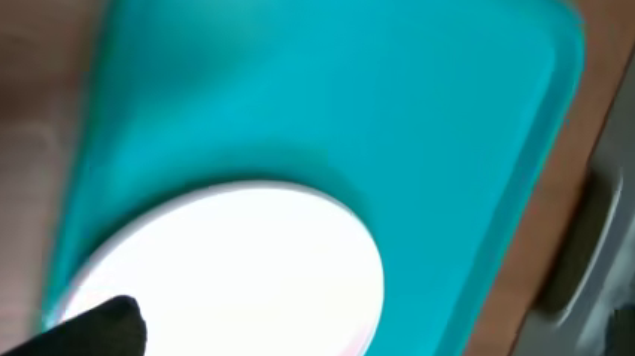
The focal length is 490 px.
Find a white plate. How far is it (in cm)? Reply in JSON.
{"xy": [248, 265], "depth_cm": 28.4}
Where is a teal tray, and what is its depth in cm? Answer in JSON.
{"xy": [334, 58], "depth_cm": 27.3}
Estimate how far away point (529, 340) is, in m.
0.477
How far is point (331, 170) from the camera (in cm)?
29.8
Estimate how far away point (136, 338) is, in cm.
9.3
